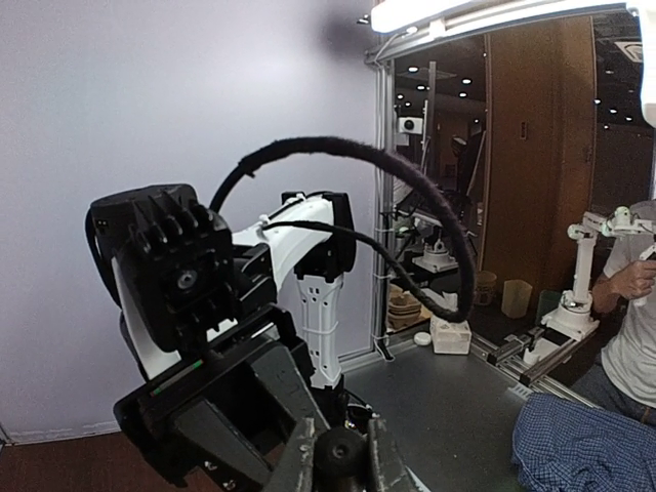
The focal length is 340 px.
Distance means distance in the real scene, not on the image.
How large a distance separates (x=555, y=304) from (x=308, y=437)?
256.7 centimetres

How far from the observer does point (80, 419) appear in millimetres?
567

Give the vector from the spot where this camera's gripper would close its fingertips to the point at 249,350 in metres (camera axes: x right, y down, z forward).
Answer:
(-0.041, -0.010, 0.057)

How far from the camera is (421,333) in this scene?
0.935 m

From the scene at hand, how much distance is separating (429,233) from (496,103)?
7.421 feet

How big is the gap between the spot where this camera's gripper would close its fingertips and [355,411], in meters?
0.644

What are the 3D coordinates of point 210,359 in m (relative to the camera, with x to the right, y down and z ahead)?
(-0.058, 0.047, 0.146)

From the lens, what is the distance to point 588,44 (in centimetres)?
197.6

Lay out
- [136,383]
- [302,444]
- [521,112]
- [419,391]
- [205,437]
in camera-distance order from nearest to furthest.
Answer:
[302,444] < [205,437] < [136,383] < [419,391] < [521,112]

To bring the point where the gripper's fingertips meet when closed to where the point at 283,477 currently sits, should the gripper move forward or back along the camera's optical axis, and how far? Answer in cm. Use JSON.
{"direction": "back", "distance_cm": 2.8}

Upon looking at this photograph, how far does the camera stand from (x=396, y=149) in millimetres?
736

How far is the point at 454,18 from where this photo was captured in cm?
43.1

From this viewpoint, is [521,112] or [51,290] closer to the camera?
[51,290]

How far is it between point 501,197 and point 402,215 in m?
2.329

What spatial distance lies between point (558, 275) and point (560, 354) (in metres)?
2.052

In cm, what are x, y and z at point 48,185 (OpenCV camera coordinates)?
(-52.0, -12.8, 46.2)

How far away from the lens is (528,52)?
2.097 m

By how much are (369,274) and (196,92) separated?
0.556m

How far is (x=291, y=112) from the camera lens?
0.635 metres

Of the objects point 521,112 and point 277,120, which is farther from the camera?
point 521,112

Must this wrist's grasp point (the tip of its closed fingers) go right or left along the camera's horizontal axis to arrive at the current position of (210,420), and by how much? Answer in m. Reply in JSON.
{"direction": "left", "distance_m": 0.050}

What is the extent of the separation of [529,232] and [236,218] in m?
2.527

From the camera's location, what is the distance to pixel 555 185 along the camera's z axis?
220.7 cm

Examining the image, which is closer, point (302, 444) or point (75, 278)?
point (302, 444)

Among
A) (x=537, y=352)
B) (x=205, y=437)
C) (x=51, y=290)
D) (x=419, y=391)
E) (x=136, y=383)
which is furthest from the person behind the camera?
(x=537, y=352)

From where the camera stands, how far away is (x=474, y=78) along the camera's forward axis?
330.7cm

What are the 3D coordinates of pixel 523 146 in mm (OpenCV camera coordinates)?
(1483, -879, 2388)
